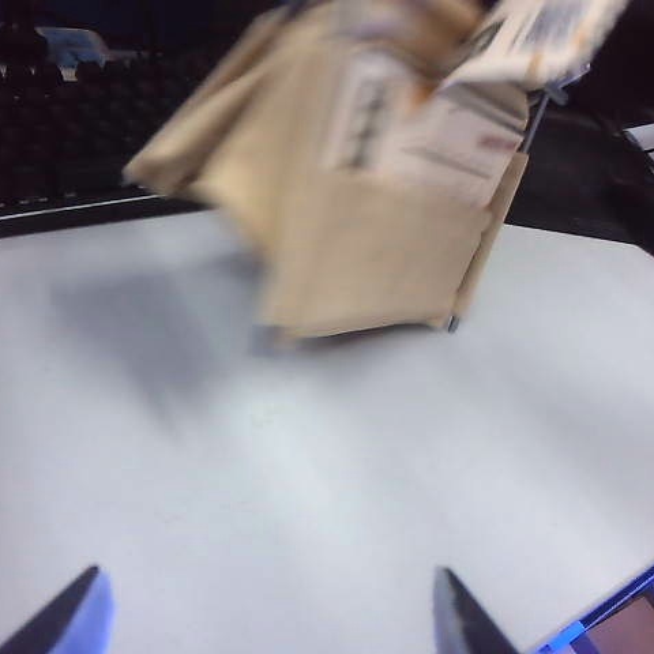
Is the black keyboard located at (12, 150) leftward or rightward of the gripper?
Left
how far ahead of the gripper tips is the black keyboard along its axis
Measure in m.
0.308 m
